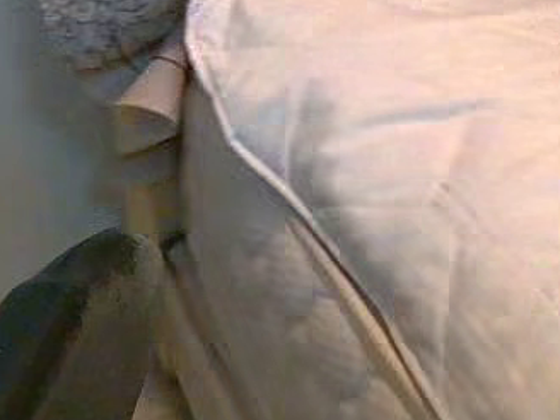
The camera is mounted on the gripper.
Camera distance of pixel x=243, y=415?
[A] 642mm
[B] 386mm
[A]
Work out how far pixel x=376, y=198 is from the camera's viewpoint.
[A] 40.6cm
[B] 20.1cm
[A]
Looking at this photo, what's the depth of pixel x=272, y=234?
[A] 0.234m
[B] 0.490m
[B]
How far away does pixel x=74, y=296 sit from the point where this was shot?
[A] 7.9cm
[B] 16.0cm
[A]
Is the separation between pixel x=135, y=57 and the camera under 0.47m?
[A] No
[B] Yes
[A]
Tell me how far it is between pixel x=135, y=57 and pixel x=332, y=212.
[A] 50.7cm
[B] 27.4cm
[B]
